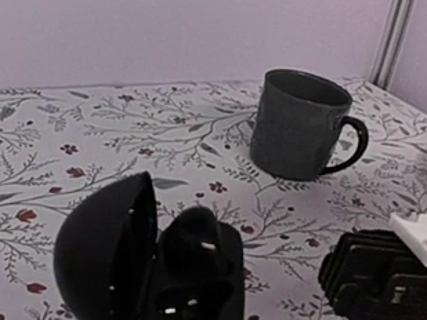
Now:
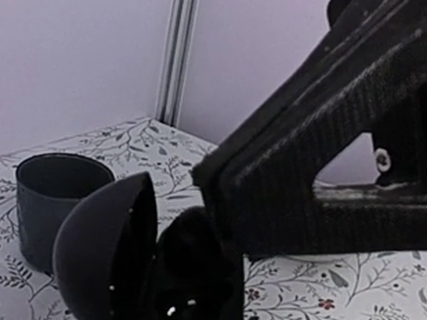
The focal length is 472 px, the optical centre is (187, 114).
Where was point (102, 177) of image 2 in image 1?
[343, 97]
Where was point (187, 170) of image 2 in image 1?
[398, 126]
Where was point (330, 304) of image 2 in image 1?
out of view
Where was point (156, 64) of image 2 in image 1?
[378, 28]
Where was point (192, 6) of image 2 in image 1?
out of view
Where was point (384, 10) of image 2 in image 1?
moved
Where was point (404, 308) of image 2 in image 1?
out of view
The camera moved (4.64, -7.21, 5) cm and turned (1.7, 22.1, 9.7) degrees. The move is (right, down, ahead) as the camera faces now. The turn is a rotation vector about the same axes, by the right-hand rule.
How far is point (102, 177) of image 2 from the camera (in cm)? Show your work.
Same point in image 1: (343, 97)
Lens distortion: too large to triangulate
Depth ~ 44.0 cm
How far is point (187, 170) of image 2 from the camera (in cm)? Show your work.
Same point in image 1: (398, 126)
Lens distortion: too large to triangulate
Depth ~ 67.2 cm
